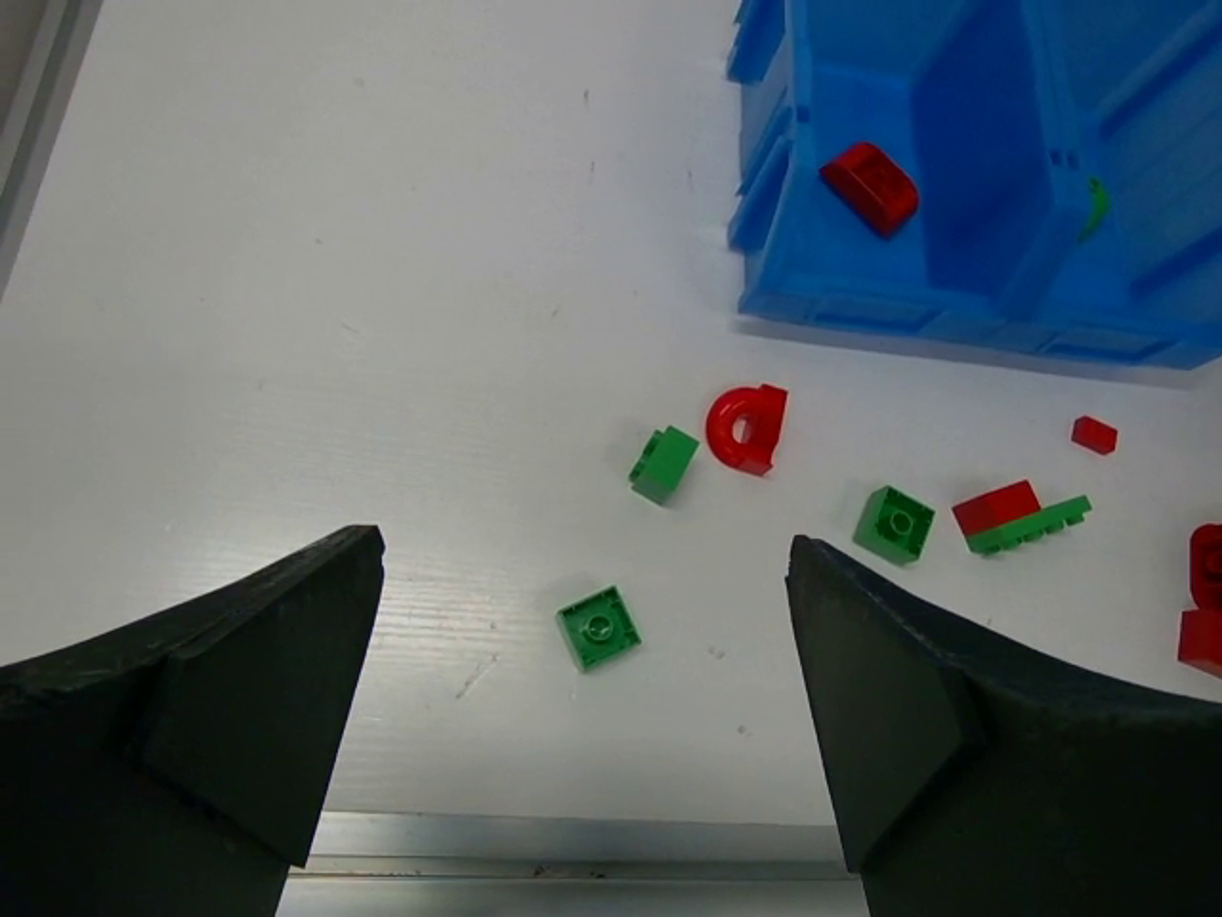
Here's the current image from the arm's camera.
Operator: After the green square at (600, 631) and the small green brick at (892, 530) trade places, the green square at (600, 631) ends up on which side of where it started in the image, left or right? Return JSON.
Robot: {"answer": "right"}
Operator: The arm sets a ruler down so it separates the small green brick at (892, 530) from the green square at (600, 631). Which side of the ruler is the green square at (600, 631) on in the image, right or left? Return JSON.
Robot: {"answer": "left"}
